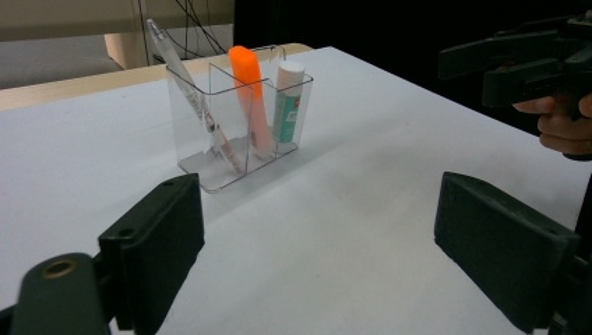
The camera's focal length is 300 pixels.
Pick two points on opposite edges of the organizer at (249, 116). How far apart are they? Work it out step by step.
Real size ≈ 13.2 cm
Edges: (174, 133), (306, 105)
Apparent size = √((306 − 174)² + (133 − 105)²) = 135 px
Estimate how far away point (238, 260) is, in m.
0.234
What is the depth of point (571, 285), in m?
0.061
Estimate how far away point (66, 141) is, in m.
0.307
